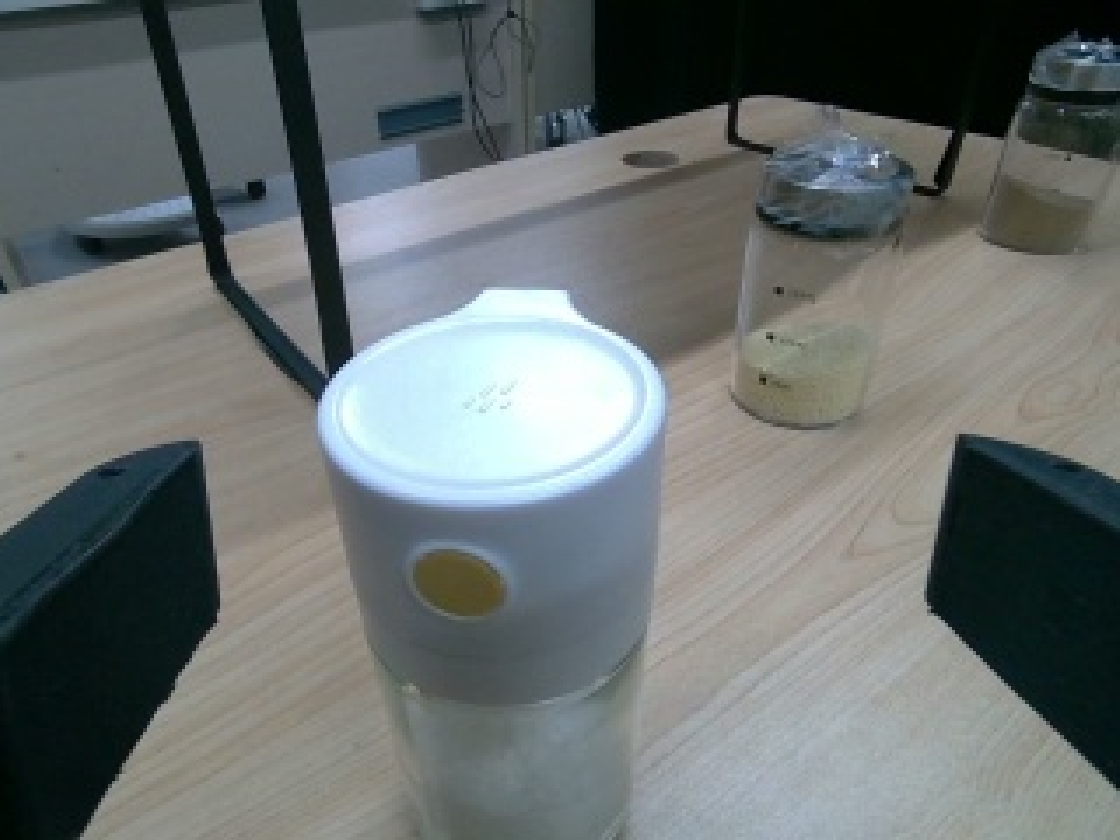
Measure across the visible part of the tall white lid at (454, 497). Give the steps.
Real size ≈ 6.4 cm
Edges: (334, 497), (656, 497)
Size in the image = 656 − 334 = 322 px
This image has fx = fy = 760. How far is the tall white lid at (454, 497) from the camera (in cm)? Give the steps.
Distance from the camera = focal length × real size ÷ size in the image = 760 × 6.4 ÷ 322 = 15.1 cm
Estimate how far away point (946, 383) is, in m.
0.410
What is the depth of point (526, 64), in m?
1.696
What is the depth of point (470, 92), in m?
1.797
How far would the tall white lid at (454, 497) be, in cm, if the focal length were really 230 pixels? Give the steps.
Distance from the camera = focal length × real size ÷ size in the image = 230 × 6.4 ÷ 322 = 4.6 cm
